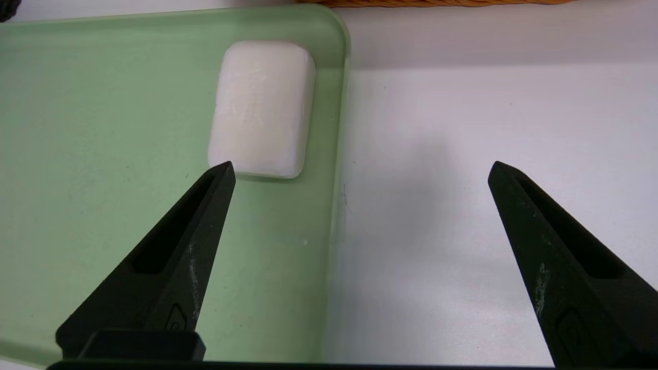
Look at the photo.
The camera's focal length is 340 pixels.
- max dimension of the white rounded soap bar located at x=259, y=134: 3.4 in
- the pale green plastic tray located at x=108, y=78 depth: 10.9 in
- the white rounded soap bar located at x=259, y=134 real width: 2.4 in
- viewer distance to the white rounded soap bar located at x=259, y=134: 8.0 in
